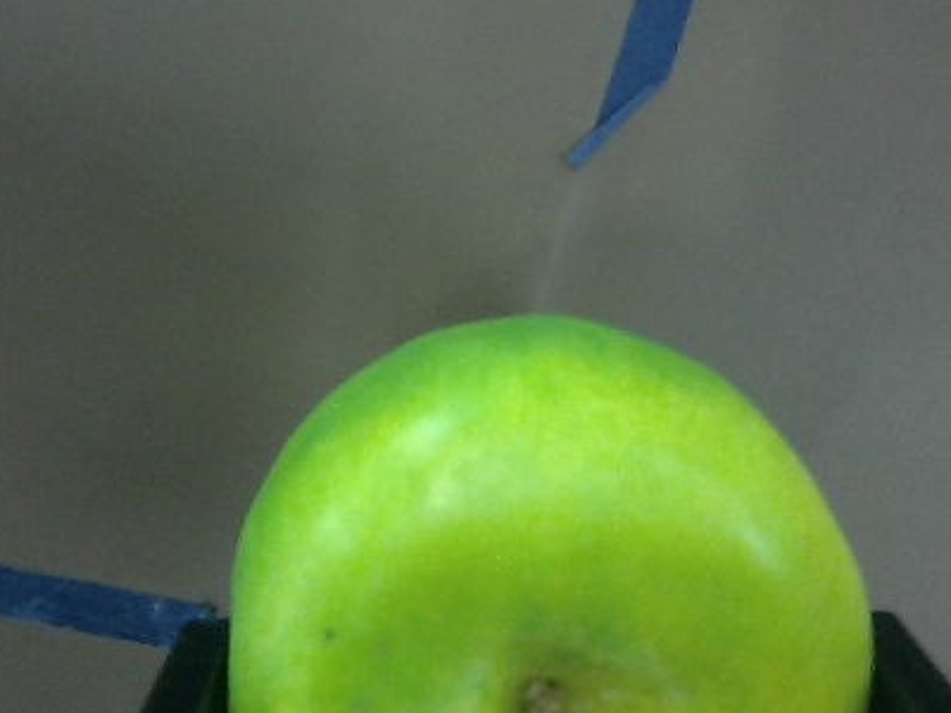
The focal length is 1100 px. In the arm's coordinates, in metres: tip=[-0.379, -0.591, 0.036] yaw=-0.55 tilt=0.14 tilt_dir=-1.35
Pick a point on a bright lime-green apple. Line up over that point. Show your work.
Bright lime-green apple: at (548, 585)
Going straight down, the gripper lands at: (531, 650)
Error right in the image ≈ -0.002 m
Error up in the image ≈ 0.023 m
Image right, in the arm's axes = (cos(yaw), sin(yaw)) = (cos(-0.55), sin(-0.55)) = (0.853, -0.523)
Image up, in the arm's axes = (-sin(yaw), cos(yaw)) = (0.523, 0.853)
Move = error right × image right + error up × image up = -0.002 × (0.853, -0.523) + 0.023 × (0.523, 0.853) = (0.010, 0.021) m
Target = tip + move = (-0.379, -0.591) + (0.010, 0.021) = (-0.369, -0.570) m
Length of the move = √(0.010² + 0.021²) = 0.023 m
Lined up to begin with (within 0.02 m)? 0.023 ≥ 0.02, so no
